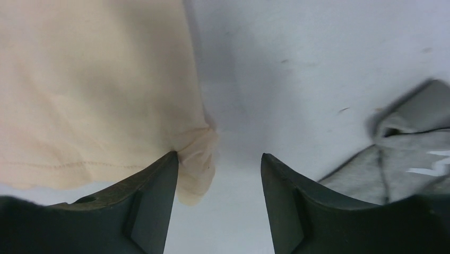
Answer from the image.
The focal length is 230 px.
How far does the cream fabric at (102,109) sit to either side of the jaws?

Left 67 millimeters.

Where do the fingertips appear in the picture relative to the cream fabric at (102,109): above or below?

Below.

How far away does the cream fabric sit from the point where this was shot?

132 millimeters.

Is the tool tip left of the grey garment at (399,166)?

Yes.

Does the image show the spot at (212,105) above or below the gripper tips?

Above.

